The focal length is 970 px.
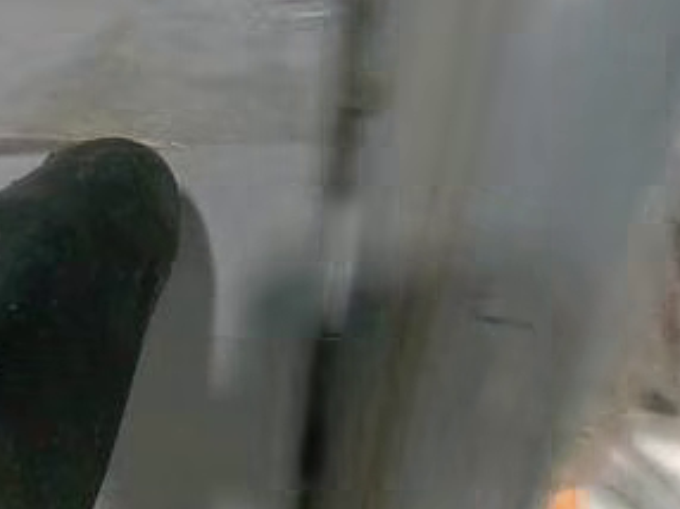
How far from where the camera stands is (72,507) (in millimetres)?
82

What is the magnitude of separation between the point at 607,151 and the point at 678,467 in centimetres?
97.9

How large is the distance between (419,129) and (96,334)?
4.4 centimetres

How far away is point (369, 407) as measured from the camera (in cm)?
13.8

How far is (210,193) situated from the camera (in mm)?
118

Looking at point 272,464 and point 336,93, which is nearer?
point 336,93

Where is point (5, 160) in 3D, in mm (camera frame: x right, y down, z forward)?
(-40, -12, 119)

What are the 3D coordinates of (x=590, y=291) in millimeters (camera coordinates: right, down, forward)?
(31, 5, 119)

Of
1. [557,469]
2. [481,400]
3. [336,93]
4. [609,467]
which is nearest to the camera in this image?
[336,93]

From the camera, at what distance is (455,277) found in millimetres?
119

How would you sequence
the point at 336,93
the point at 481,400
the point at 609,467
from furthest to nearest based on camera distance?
the point at 609,467 > the point at 481,400 > the point at 336,93

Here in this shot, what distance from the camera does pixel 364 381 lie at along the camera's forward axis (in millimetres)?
135

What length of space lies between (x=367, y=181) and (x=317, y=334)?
2.5cm

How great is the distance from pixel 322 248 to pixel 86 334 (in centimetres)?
4.5

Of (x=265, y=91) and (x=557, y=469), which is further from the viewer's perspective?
(x=557, y=469)

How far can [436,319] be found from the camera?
12.2cm

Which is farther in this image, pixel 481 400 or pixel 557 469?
pixel 557 469

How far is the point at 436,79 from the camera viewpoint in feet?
0.339

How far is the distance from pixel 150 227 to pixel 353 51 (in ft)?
0.096

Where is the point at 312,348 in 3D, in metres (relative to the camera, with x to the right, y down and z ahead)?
(-0.004, 0.013, 0.134)

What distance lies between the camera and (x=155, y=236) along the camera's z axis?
4.20 inches

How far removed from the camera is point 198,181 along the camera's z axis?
0.383 ft

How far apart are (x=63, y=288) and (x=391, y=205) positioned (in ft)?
0.166
